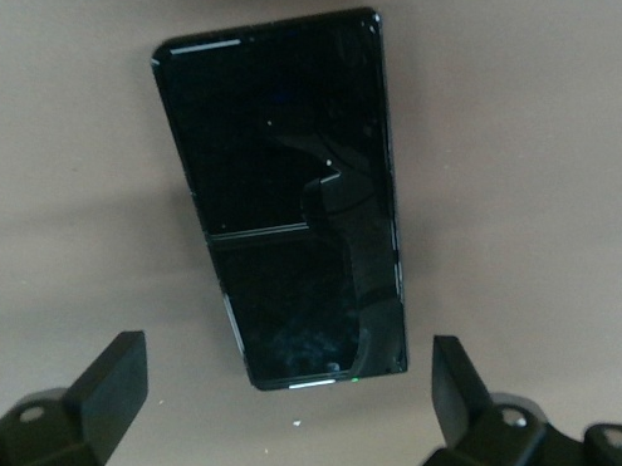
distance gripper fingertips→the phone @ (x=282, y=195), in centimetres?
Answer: That's about 5.1cm.
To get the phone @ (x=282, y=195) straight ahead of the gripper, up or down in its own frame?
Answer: Move the gripper up.
